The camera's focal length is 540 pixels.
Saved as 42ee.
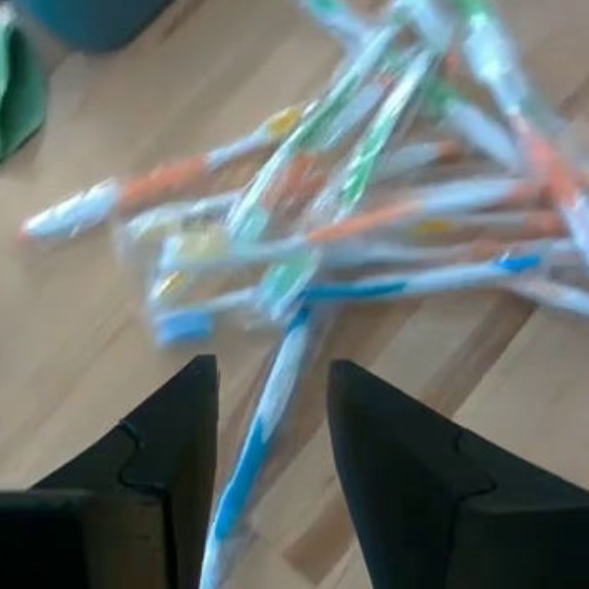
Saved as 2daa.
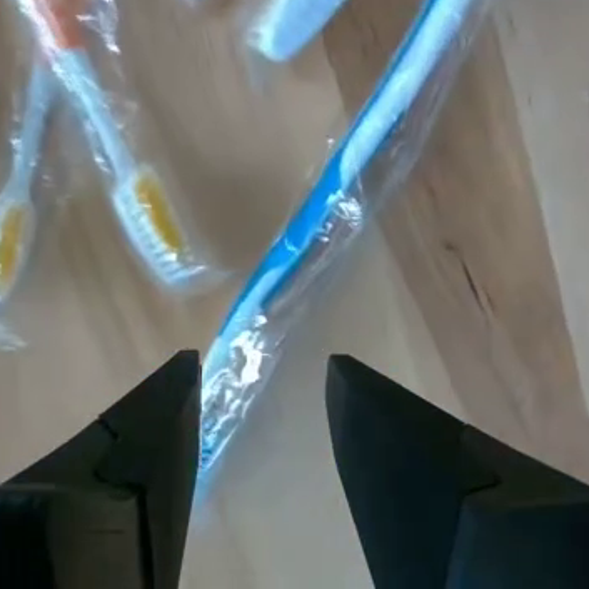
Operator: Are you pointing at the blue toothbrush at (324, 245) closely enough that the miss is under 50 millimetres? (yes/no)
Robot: Yes.
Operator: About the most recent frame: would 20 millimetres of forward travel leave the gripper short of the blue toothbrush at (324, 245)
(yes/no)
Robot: Yes.
